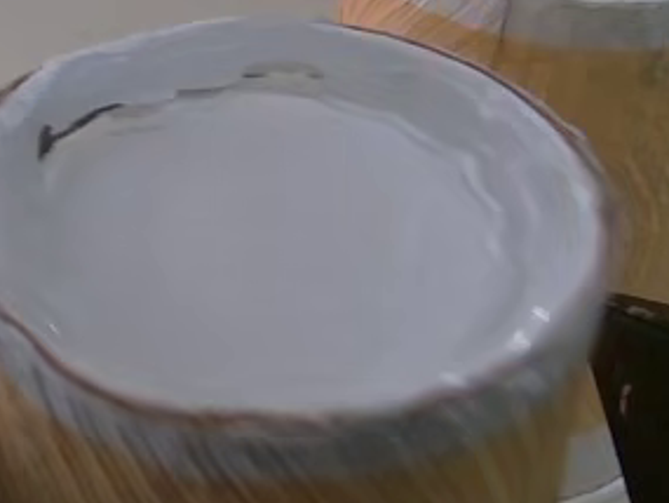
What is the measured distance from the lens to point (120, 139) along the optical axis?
8.8 cm

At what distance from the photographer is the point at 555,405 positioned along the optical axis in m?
0.08

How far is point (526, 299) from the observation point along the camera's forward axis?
0.251 ft

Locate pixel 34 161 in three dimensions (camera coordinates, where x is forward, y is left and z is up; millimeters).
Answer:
(83, 28, 8)

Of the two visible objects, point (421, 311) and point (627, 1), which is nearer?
point (421, 311)

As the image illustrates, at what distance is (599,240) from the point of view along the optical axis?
8.6 cm

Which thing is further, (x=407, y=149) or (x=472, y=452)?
(x=407, y=149)

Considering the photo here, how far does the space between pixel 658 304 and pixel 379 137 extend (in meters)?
0.03

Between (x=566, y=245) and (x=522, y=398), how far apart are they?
0.01m

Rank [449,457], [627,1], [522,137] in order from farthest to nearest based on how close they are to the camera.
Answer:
[627,1] → [522,137] → [449,457]

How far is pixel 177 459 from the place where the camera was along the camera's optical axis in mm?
64

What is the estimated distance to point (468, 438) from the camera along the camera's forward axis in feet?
0.23

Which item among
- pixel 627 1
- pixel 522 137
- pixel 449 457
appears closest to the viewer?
pixel 449 457

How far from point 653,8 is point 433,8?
0.03 meters

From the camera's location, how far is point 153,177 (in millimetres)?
85

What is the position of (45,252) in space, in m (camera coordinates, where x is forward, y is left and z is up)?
(0.073, 0.024, 0.000)

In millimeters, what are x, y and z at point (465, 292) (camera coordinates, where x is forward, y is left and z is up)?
(78, -10, -3)

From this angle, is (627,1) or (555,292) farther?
(627,1)

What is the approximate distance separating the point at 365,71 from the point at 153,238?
0.03 meters

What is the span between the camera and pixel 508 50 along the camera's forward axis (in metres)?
0.12

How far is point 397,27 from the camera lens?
0.402 feet

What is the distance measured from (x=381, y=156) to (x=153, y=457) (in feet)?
0.13
